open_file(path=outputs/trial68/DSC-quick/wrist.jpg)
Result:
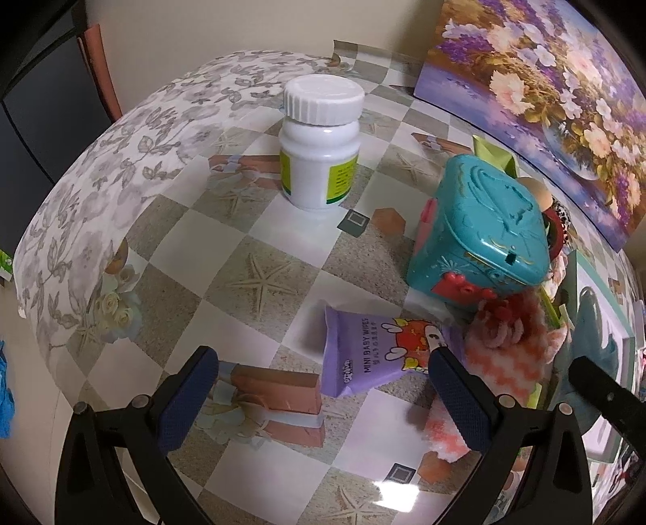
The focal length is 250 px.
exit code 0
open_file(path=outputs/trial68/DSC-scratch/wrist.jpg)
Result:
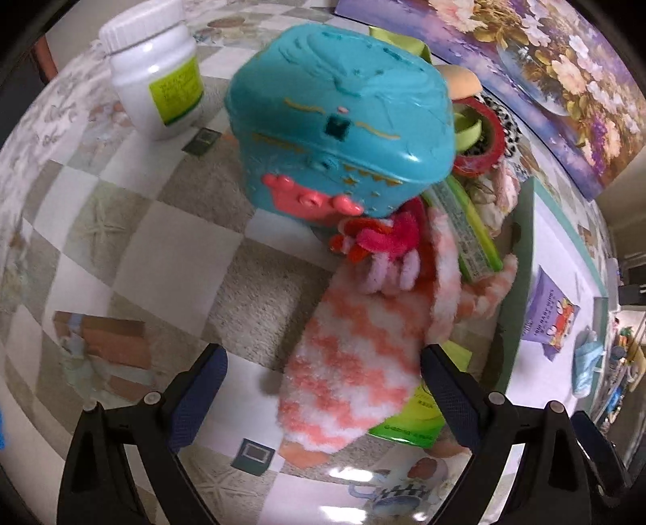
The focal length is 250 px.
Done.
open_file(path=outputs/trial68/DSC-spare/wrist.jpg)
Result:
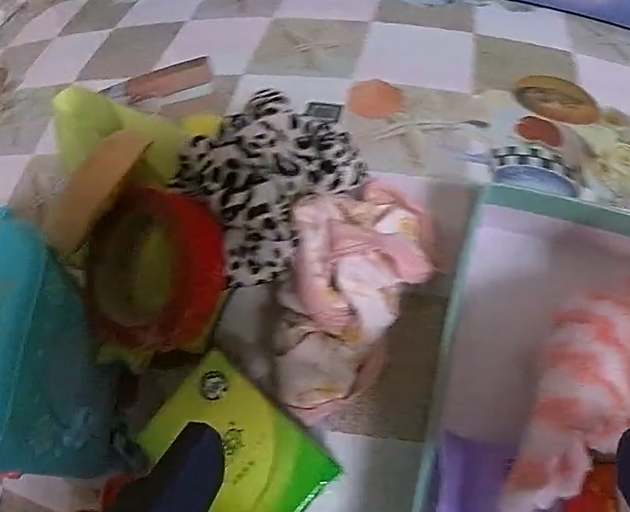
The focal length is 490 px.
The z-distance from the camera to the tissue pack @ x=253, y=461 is 15 centimeters.
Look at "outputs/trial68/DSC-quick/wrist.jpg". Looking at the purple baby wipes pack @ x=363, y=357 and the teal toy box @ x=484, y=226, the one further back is the purple baby wipes pack.
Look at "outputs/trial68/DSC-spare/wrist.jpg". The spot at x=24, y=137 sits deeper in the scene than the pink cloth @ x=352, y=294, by 11 centimeters.
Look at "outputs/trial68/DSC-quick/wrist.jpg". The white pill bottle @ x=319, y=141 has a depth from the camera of 14 centimeters.
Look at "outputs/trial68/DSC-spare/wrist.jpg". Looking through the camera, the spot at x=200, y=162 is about 16 centimeters away.
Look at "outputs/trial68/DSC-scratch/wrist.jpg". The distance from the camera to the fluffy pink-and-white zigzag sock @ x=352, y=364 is 10 centimeters.
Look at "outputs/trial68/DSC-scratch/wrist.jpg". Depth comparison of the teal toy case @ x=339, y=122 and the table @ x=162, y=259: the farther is the table.
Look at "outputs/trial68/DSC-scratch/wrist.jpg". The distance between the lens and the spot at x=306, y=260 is 14 centimeters.
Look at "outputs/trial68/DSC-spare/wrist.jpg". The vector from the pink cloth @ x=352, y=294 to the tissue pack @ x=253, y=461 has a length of 7 centimeters.
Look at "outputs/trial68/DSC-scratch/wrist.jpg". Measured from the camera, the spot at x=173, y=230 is 12 centimeters away.
